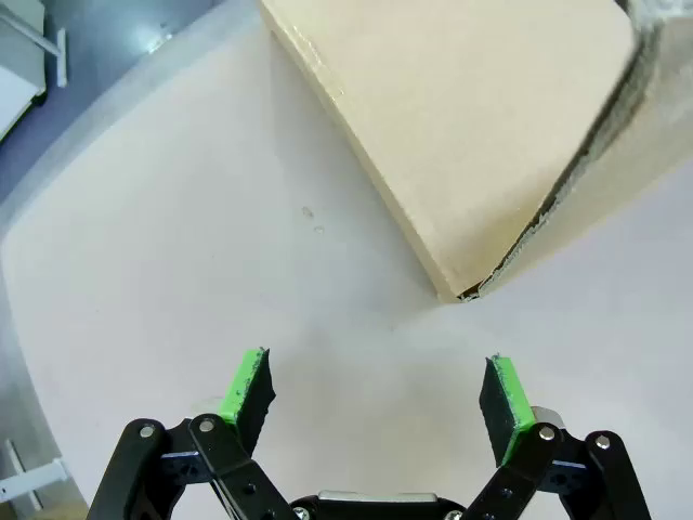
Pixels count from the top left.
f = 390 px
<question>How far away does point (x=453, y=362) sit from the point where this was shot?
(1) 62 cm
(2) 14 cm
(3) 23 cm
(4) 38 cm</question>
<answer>3</answer>
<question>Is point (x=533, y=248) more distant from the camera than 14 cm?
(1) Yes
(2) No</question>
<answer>1</answer>
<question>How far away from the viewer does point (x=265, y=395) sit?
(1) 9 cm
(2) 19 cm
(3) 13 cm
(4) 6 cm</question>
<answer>3</answer>
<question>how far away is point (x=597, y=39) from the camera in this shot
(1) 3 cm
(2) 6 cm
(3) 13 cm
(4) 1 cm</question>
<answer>3</answer>
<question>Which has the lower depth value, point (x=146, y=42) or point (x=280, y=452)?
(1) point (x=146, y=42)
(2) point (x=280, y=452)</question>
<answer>2</answer>
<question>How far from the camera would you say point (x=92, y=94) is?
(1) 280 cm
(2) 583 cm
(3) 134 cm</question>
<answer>3</answer>
